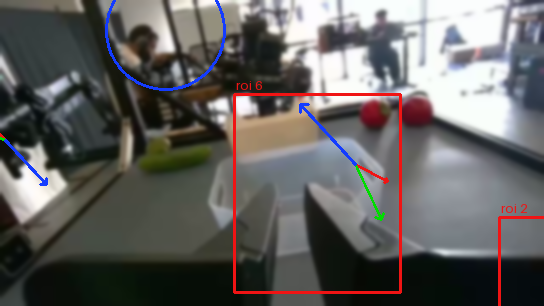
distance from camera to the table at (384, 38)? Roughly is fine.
about 321 centimeters
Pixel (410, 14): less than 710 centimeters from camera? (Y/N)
Y
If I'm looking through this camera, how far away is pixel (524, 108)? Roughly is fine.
about 246 centimeters
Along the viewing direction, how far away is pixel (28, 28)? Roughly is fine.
about 235 centimeters
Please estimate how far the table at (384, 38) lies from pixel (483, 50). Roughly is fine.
about 144 centimeters
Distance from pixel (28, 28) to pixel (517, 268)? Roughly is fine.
about 332 centimeters
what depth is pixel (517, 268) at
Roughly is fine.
about 3 centimeters
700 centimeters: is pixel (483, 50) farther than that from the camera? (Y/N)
N
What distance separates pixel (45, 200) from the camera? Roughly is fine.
about 222 centimeters
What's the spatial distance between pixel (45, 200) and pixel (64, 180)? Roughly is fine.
about 24 centimeters
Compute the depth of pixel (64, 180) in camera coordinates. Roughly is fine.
about 241 centimeters
